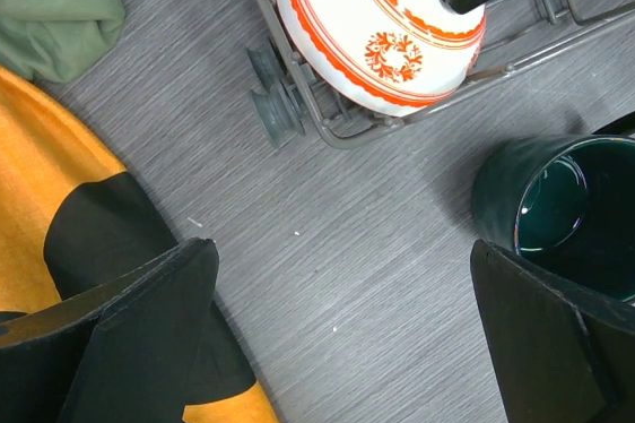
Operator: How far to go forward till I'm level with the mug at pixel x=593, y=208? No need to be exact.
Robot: 91 mm.
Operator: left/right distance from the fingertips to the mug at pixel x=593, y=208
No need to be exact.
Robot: Right: 159 mm.
